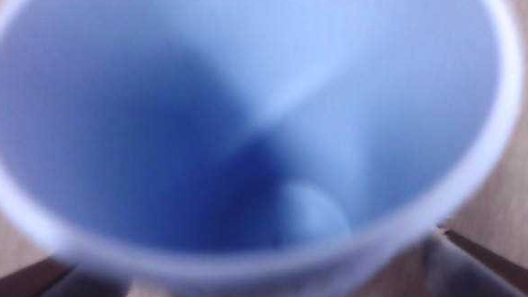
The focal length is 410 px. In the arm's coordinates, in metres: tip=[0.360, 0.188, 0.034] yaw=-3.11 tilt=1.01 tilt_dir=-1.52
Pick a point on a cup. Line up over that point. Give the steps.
Cup: at (256, 111)
Spot straight below the gripper: (280, 246)
Error right in the image ≈ -0.008 m
Error up in the image ≈ 0.029 m
Image right, in the arm's axes = (cos(yaw), sin(yaw)) = (cos(-3.11), sin(-3.11)) = (-1.000, -0.032)
Image up, in the arm's axes = (-sin(yaw), cos(yaw)) = (0.032, -1.000)
Move = error right · image right + error up · image up = -0.008 · (-1.000, -0.032) + 0.029 · (0.032, -1.000) = (0.009, -0.029) m
New position = tip + move = (0.360, 0.188) + (0.009, -0.029) = (0.369, 0.159) m
Distance to move = √(0.009² + (-0.029)²) = 0.030 m
Lined up already (within 0.02 m)? 0.030 ≥ 0.02, so no
